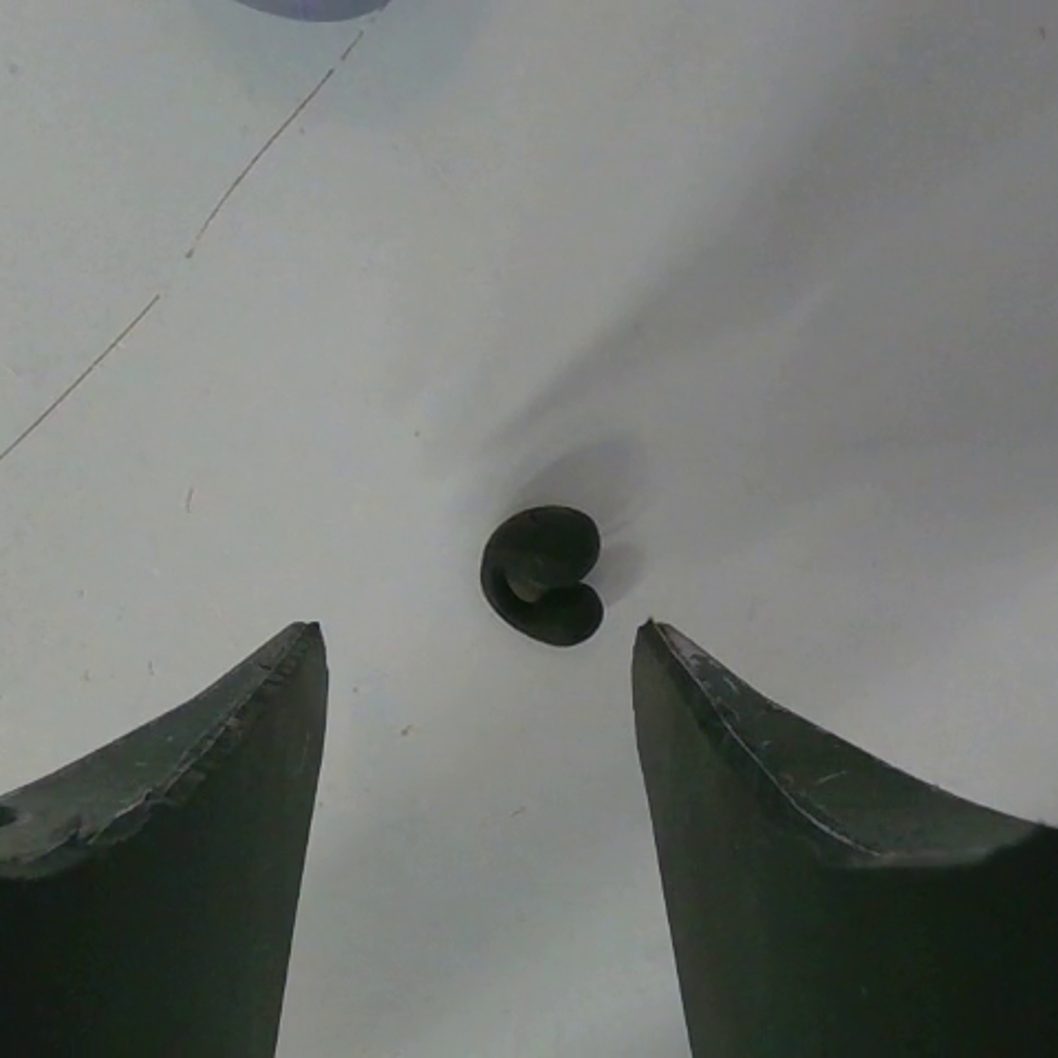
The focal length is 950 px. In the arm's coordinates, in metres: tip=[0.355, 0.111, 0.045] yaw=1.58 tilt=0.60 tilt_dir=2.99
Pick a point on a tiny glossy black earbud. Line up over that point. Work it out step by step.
Tiny glossy black earbud: pixel (541, 545)
Spot straight below the gripper: (460, 573)
Offset right in the image ≈ 0.014 m
Offset up in the image ≈ 0.008 m
Image right, in the arm's axes = (cos(yaw), sin(yaw)) = (cos(1.58), sin(1.58)) = (-0.009, 1.000)
Image up, in the arm's axes = (-sin(yaw), cos(yaw)) = (-1.000, -0.009)
Move = offset right × image right + offset up × image up = 0.014 × (-0.009, 1.000) + 0.008 × (-1.000, -0.009) = (-0.008, 0.014) m
New position = tip + move = (0.355, 0.111) + (-0.008, 0.014) = (0.347, 0.125) m
Distance to move = √((-0.008)² + 0.014²) = 0.016 m
Lined up before the move (within 0.02 m)? 0.016 < 0.02, so yes
